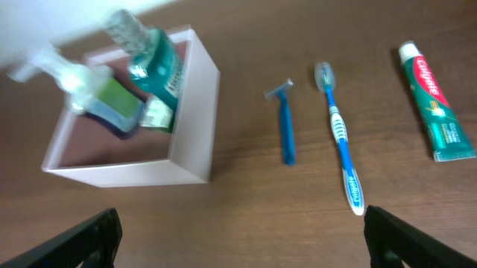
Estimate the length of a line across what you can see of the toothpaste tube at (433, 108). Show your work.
Physical size ≈ 14.8 cm
Edge pixels: (404, 43), (456, 159)
Size in pixels = √((456 - 404)² + (159 - 43)²) = 127 px
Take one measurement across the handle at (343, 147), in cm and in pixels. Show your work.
Physical size ≈ 13.0 cm
Edge pixels: (334, 105), (359, 214)
Size in pixels = √((359 - 334)² + (214 - 105)²) = 112 px
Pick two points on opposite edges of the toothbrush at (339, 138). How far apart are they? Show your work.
Physical size ≈ 18.9 cm
Edge pixels: (321, 63), (358, 214)
Size in pixels = √((358 - 321)² + (214 - 63)²) = 155 px
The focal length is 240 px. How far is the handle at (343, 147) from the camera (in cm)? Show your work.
Depth = focal length × physical size / size in pixels = 240 × 13.0 / 112 = 27.9 cm
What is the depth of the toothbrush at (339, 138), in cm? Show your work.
Depth = focal length × physical size / size in pixels = 240 × 18.9 / 155 = 29.3 cm
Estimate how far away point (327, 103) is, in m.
0.32
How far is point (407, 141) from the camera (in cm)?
26.6
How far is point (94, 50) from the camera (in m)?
0.58
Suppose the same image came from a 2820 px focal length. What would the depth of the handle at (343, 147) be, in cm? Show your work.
Depth = focal length × physical size / size in pixels = 2820 × 13.0 / 112 = 327.3 cm
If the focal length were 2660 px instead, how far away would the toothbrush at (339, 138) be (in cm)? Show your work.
Depth = focal length × physical size / size in pixels = 2660 × 18.9 / 155 = 324.3 cm
